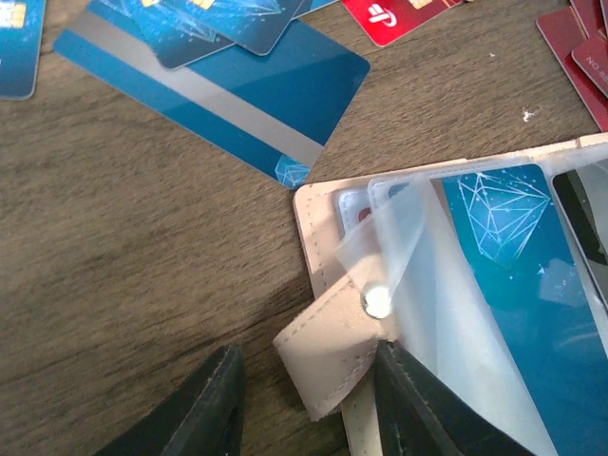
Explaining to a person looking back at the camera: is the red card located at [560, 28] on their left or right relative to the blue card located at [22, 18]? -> left
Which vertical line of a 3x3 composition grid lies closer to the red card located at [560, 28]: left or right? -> right
